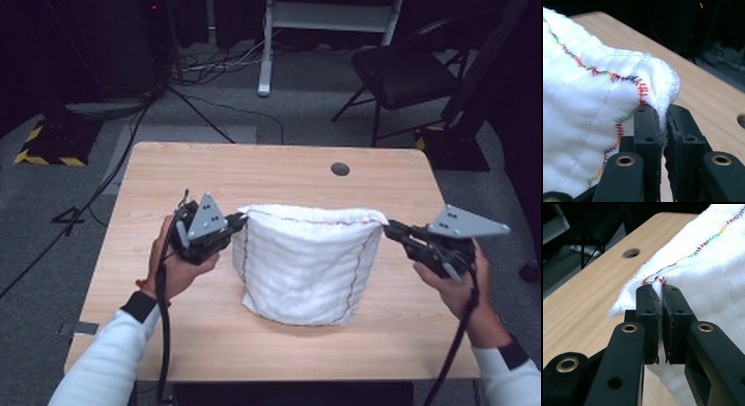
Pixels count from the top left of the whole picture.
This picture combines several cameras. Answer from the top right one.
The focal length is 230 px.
### How far is pixel (684, 40) from me, looking through this camera?
Looks like 158.4 centimeters.

### Which object, pixel (714, 85) or pixel (712, 180), has more distance to the camera?
Pixel (714, 85), I'd say.

### What's the camera depth reading for pixel (691, 184)?
Depth: 7.7 centimeters.

### If you measured from the camera, would pixel (730, 70) or pixel (738, 131) be closer?
Pixel (738, 131).

### need distance pixel (738, 131) to pixel (730, 70)
About 172.9 centimeters.

### For this image, determine the depth of pixel (678, 154).
7.6 centimeters or so.

### For the log: distance between pixel (684, 40) and pixel (691, 184)?
It's about 159.0 centimeters.

